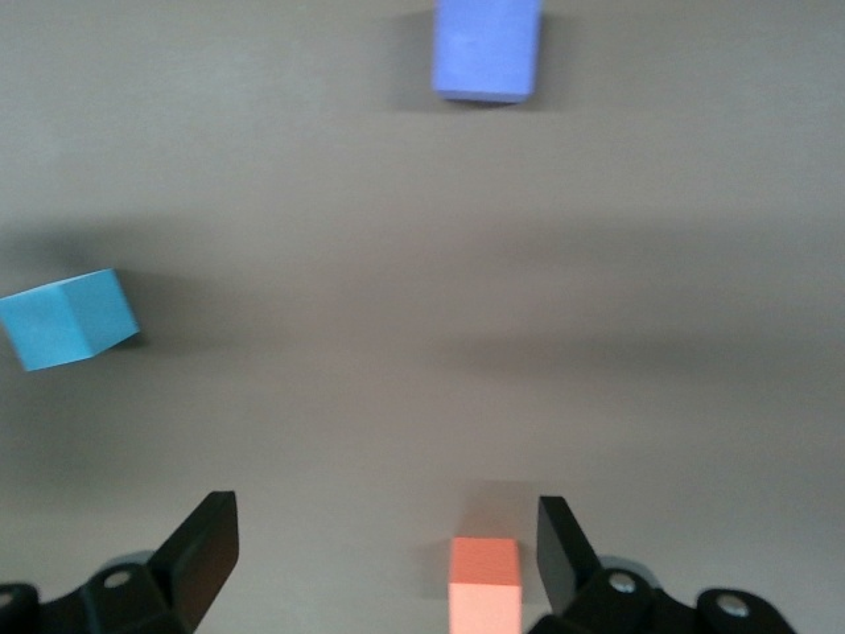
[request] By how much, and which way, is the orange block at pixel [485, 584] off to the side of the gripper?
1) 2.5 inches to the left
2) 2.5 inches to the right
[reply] 2
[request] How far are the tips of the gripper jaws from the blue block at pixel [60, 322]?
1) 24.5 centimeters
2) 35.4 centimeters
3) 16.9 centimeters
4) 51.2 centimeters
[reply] 2
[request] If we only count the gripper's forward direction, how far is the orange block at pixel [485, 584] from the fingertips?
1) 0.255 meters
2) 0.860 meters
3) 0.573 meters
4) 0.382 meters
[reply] 1
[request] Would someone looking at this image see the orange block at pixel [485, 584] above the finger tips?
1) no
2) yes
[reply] 1
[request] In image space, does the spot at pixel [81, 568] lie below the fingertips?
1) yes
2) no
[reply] 1
